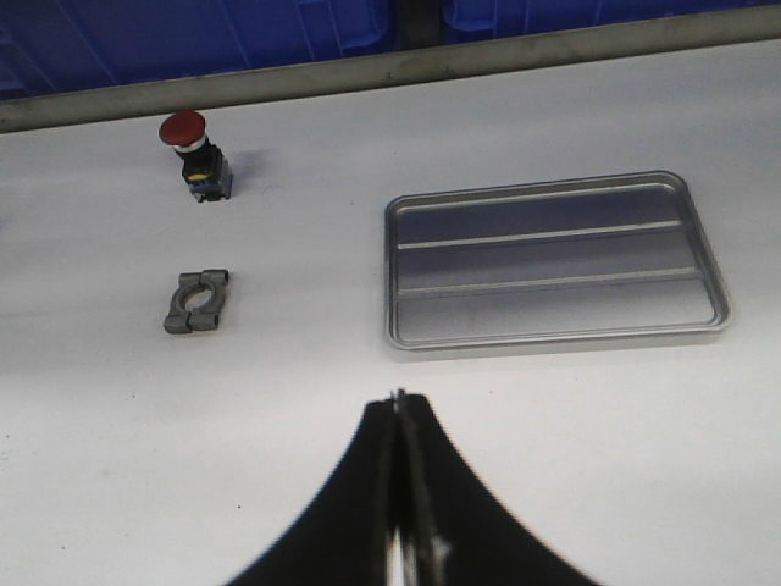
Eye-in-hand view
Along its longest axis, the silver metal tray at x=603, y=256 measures 23.1 cm.
